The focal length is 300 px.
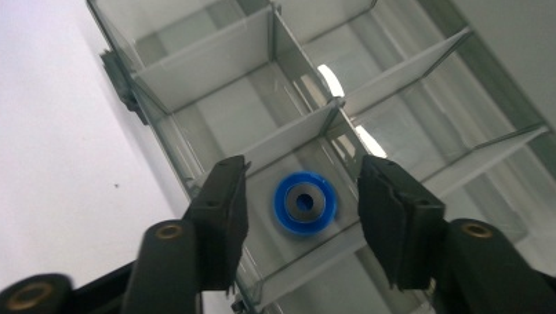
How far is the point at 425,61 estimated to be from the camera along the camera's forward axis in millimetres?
129

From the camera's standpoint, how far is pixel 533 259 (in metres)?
0.142

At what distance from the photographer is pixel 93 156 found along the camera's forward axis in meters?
0.150

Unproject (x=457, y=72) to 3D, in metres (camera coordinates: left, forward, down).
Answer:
(-0.092, 0.153, -0.043)

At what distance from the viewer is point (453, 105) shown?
156 millimetres

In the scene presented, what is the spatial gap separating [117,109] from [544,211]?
0.220 meters

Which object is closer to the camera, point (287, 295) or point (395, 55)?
point (287, 295)

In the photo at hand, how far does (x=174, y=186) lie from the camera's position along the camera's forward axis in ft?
0.484

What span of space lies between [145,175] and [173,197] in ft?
0.060

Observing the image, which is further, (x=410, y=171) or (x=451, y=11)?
(x=410, y=171)

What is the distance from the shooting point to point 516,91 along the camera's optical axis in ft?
0.385

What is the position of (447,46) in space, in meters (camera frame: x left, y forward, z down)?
(-0.069, 0.123, -0.046)

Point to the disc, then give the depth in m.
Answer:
(304,203), 0.141 m

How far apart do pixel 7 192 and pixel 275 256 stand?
5.32 inches

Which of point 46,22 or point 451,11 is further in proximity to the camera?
point 46,22

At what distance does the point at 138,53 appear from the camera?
0.162 m

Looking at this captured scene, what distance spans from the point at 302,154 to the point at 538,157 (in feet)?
0.329

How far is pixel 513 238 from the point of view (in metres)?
0.144
